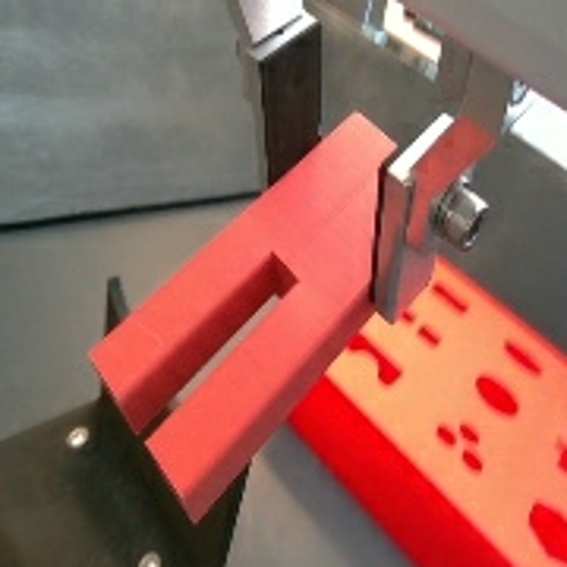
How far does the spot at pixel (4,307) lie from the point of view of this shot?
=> ~0.354 metres
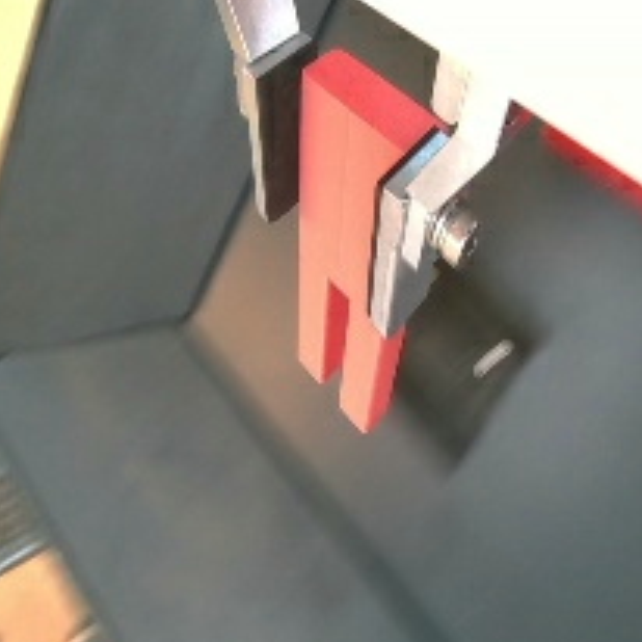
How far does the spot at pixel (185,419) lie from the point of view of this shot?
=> ~0.508 metres
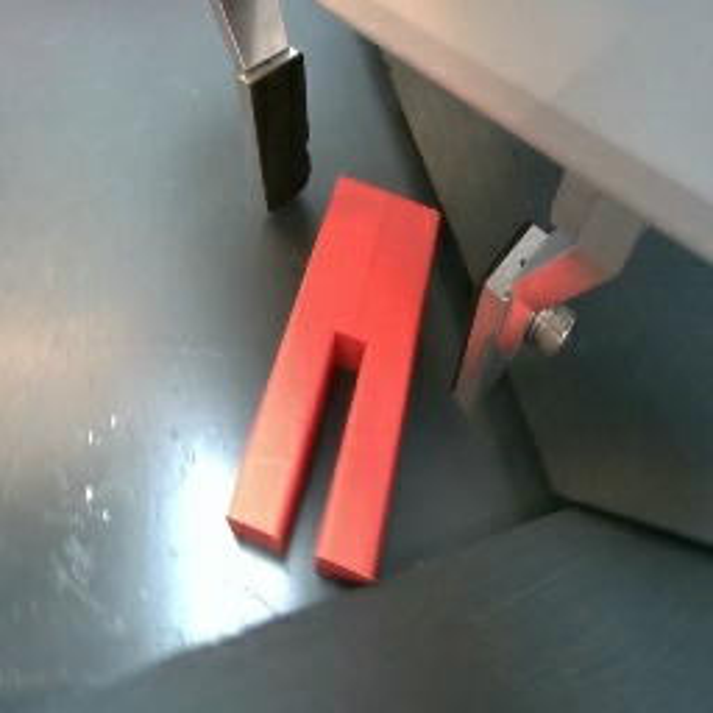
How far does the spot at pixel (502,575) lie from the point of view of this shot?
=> ~0.107 metres
